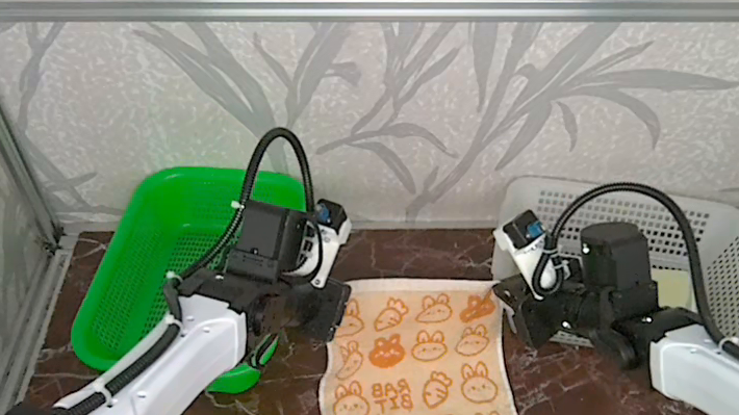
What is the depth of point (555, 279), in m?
0.839
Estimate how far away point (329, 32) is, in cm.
102.3
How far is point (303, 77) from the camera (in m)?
1.079
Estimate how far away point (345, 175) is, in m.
1.198
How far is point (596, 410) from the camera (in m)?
1.031
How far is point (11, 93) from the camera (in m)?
1.080
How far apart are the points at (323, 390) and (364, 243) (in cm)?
29.4
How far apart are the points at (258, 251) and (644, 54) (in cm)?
64.6
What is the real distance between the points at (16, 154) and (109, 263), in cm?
23.4
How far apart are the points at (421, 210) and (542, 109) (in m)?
0.258
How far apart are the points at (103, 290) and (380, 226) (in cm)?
45.7
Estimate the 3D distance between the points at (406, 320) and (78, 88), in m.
0.571
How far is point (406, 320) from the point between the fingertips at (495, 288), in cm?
12.1
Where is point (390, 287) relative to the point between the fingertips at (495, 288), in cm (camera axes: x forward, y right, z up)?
-0.2, -13.0, 0.1
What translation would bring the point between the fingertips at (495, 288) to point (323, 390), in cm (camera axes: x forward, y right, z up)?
7.9, -22.0, -13.6
